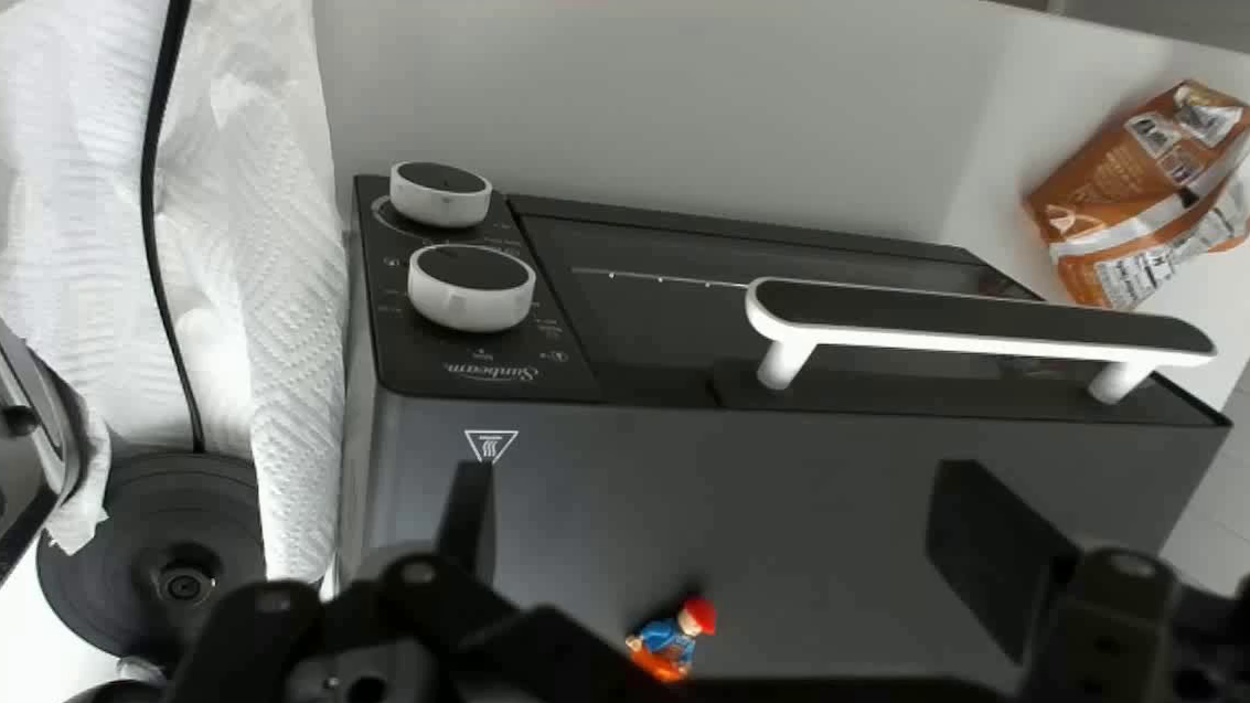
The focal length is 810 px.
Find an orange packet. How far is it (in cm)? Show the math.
Pixel: (1140, 199)
Edges: (1111, 122), (1197, 255)
Apparent span = sqrt((1197 - 1111)^2 + (255 - 122)^2) = 158 px
Physical span: about 9.6 cm
Depth = focal length * physical span / apparent span = 810 * 9.6 / 158 = 49.2 cm
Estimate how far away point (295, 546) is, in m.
0.353
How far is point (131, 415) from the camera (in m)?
0.412
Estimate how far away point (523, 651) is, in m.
0.091
